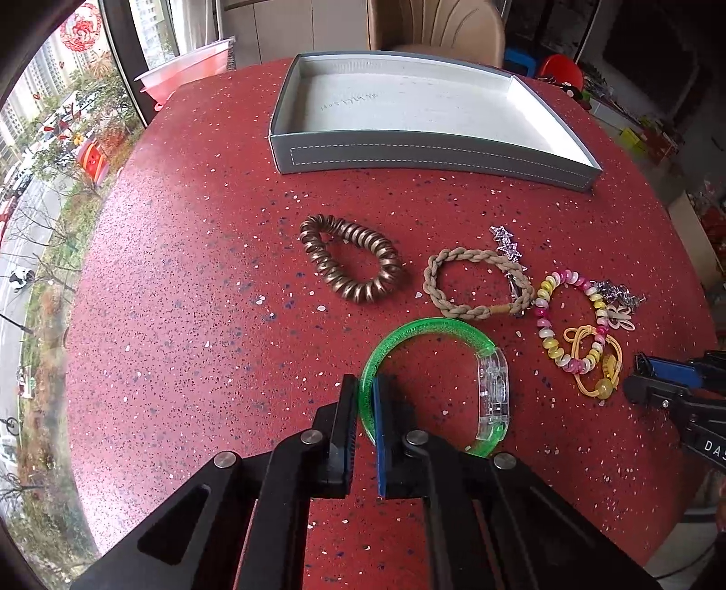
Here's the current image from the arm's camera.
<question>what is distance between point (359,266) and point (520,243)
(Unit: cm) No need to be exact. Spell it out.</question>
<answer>Eleven centimetres</answer>
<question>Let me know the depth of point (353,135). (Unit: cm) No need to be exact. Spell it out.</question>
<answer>Fifteen centimetres</answer>
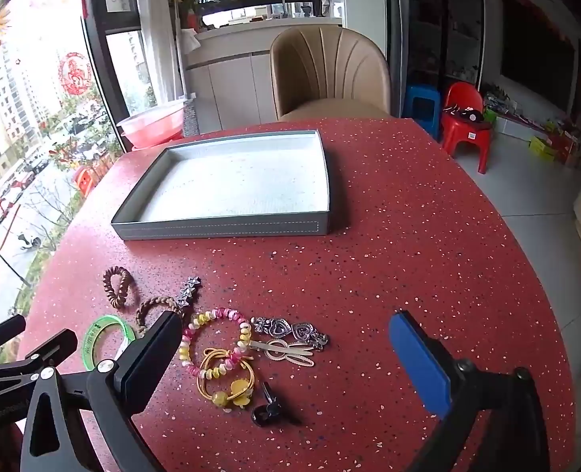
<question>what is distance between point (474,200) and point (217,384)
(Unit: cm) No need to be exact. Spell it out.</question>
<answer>Forty-two centimetres</answer>
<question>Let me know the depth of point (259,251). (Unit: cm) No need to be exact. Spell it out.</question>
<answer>Twenty-seven centimetres</answer>
